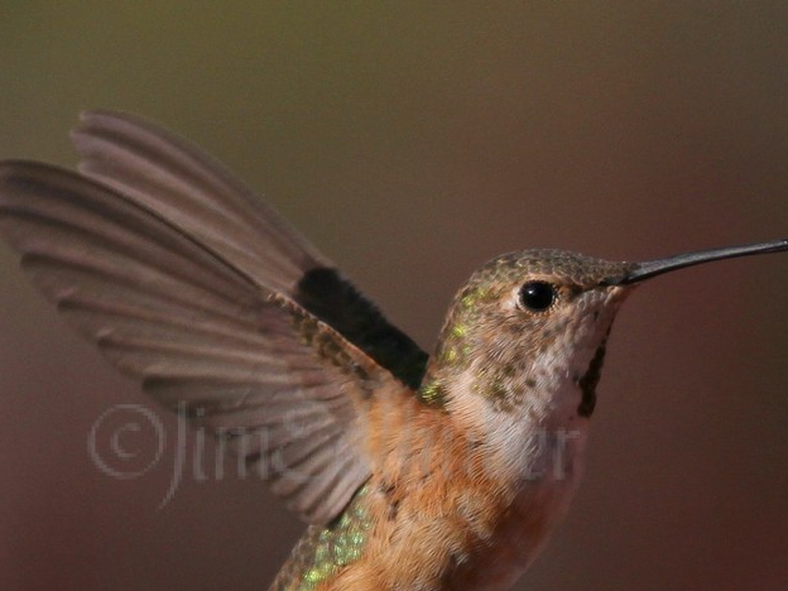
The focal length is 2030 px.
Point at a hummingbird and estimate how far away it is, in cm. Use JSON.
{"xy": [325, 402], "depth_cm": 17.9}
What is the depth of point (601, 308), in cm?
17.0
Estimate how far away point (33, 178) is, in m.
0.165
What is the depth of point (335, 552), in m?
0.191
